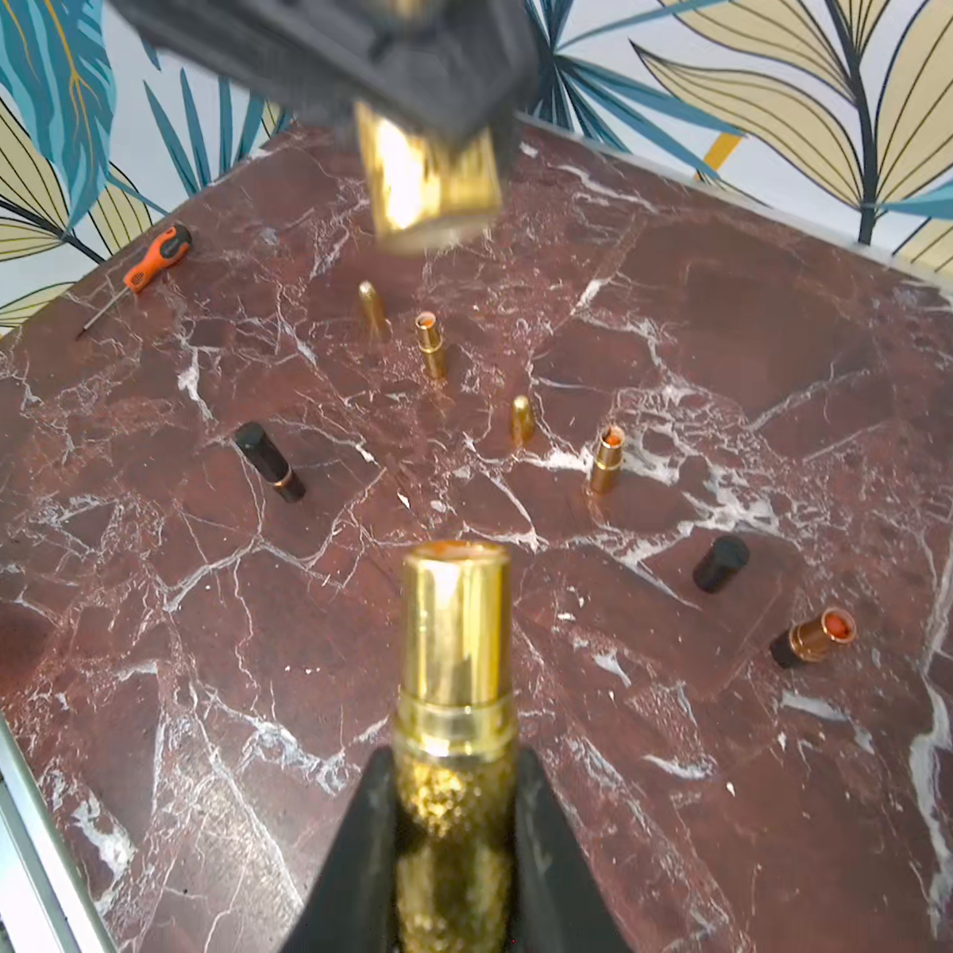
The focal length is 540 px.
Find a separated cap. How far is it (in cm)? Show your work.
Position in the image: (429, 185)
Edges: (366, 181), (496, 162)
Size in pixels = √((496 − 366)² + (181 − 162)²) = 131 px
Actual size ≈ 2.0 cm
Depth = focal length × actual size ÷ size in pixels = 540 × 2.0 ÷ 131 = 8.2 cm
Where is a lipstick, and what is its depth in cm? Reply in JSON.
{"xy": [454, 644], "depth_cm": 7.5}
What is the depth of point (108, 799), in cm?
34.6
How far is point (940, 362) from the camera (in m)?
0.404
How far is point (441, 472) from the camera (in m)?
0.421
